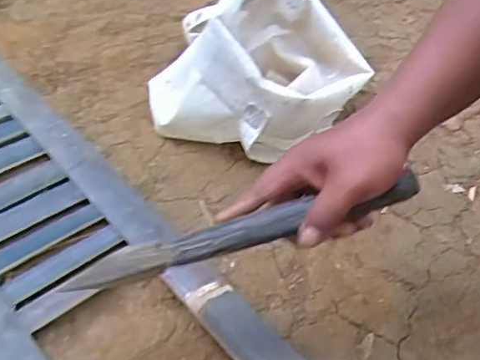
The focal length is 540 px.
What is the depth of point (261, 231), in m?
0.409
